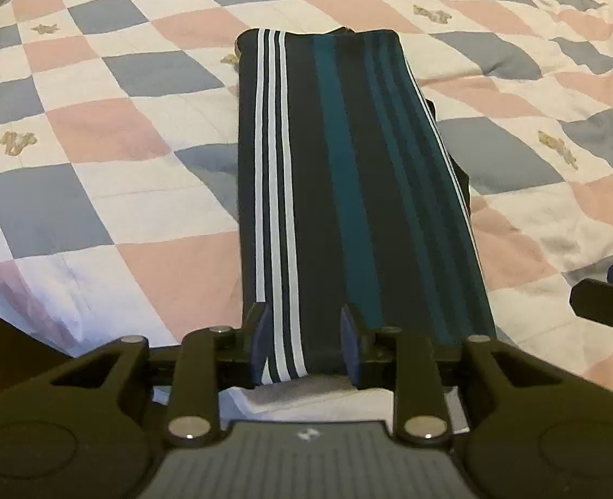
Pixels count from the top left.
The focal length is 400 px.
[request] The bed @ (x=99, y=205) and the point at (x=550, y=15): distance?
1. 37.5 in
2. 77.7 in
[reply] 1
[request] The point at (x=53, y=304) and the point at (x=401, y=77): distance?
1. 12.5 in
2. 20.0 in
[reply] 2
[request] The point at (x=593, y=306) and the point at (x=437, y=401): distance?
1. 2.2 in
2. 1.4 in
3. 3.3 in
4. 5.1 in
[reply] 4
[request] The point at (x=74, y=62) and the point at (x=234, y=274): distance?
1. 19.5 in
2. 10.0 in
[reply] 1
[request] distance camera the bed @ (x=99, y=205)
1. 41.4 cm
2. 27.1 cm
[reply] 1
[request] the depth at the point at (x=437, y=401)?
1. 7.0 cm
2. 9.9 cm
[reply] 1
